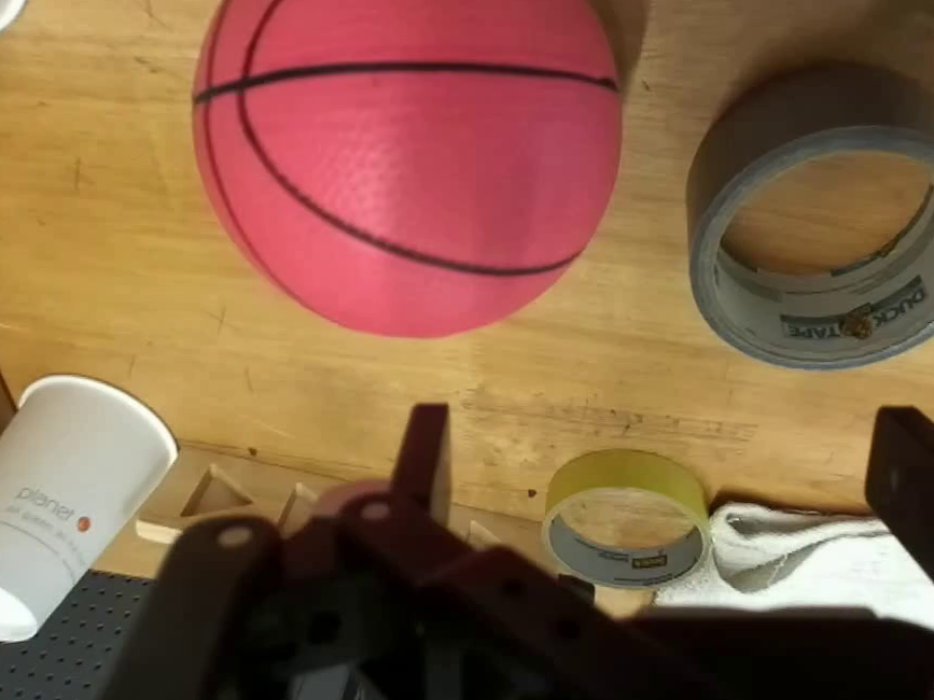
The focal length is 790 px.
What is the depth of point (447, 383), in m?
0.38
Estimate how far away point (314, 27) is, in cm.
16.9
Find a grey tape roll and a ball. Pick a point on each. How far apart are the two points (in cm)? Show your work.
Grey tape roll: at (838, 318), depth ≈ 28.0 cm
Ball: at (407, 97), depth ≈ 17.1 cm
Gap in the image plane ≈ 14.6 cm
Depth gap = 28.0 − 17.1 = 10.9 cm
Distance = √(gap in the image plane² + depth gap²) = √(14.6² + 10.9²) = 18.2 cm
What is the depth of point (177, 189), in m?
0.33
